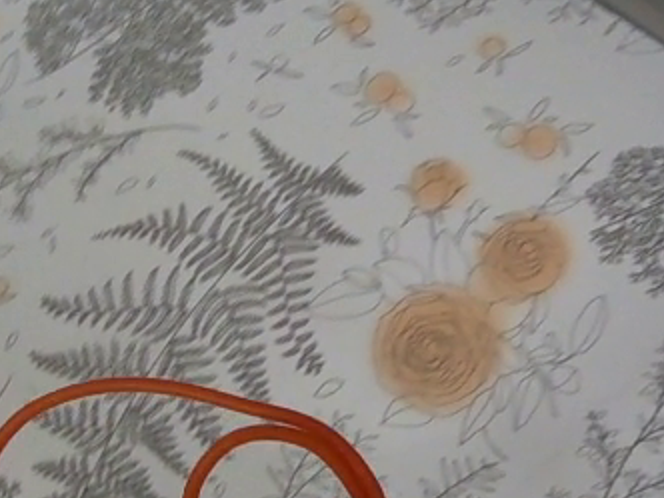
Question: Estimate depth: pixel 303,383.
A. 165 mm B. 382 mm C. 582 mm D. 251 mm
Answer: D

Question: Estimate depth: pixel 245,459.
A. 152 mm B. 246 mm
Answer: B

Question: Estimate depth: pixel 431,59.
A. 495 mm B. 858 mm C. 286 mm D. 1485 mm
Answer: C

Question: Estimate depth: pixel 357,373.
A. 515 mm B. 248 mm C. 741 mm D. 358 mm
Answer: B

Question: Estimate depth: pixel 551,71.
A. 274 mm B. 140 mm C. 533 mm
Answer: A

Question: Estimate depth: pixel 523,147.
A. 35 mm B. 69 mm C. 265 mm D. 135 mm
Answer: C

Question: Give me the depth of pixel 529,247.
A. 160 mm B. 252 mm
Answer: B

